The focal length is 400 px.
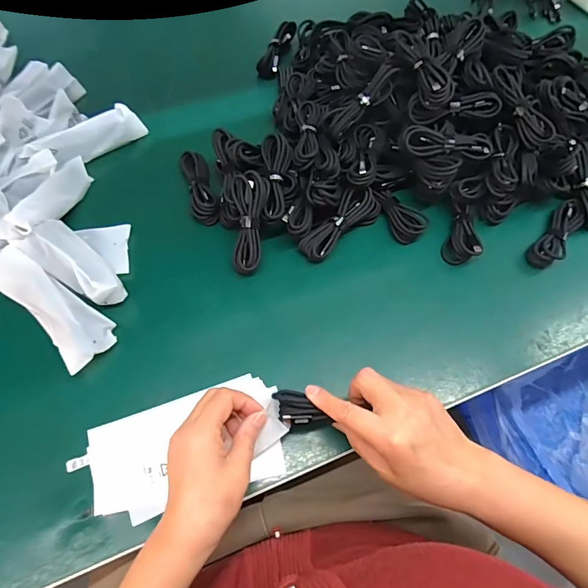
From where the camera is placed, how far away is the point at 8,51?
23.23 inches

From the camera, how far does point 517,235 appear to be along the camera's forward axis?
51.0 centimetres

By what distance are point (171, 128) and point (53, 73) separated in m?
0.180

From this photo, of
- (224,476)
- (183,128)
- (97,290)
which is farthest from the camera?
(183,128)

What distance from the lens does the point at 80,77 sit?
23.31 inches

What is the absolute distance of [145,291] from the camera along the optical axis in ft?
1.484

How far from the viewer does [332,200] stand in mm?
447

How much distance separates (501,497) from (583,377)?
116.1cm

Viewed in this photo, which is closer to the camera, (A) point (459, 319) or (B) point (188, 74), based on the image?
(A) point (459, 319)

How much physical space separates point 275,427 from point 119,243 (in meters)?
0.276

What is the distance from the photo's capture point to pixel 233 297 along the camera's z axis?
0.455 m

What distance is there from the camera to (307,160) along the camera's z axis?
46.9 centimetres

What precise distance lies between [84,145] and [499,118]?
21.09 inches

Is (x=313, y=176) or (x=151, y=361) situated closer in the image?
(x=151, y=361)

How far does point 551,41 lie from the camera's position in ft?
1.929

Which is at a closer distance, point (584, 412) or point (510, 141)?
point (510, 141)

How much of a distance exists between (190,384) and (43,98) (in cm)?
45.0

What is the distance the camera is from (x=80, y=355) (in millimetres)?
385

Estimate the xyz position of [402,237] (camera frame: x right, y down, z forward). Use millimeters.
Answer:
(135, -71, 496)

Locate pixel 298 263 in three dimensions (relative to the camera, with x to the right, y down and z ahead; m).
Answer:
(0.005, -0.035, 0.469)

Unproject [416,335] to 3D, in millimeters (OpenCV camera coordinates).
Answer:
(134, 46, 438)

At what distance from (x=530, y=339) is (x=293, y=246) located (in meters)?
0.287

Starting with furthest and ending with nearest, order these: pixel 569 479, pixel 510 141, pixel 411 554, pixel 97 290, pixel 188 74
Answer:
pixel 569 479 → pixel 188 74 → pixel 510 141 → pixel 97 290 → pixel 411 554
